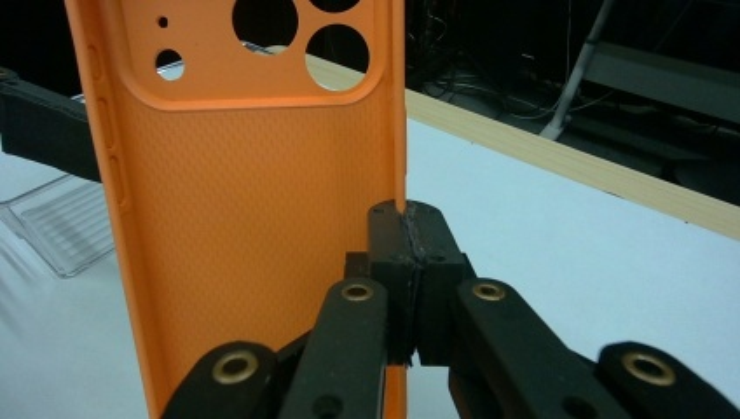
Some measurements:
In three-dimensional space, how far apart are the point at (x=454, y=226) and the point at (x=217, y=280)? [centimetres]

24.4 cm.

In three-dimensional space, how far apart are the point at (x=323, y=37) and the point at (x=444, y=28)? [centimetres]

64.6 cm.

In three-dimensional space, how far apart are the point at (x=131, y=157) and the point at (x=177, y=283)? [centimetres]

3.3 cm.

Figure out whether the point at (x=217, y=280) or the point at (x=444, y=28) is nearer the camera.

The point at (x=217, y=280).

Is the camera closer to the point at (x=131, y=157) than to the point at (x=454, y=226)? Return a boolean.

True

Is the point at (x=323, y=37) nearer the camera than the point at (x=177, y=283) is? Return a boolean.

False

Give the depth of the point at (x=49, y=196) relative to the camera. [centimetres]

31.9 cm.

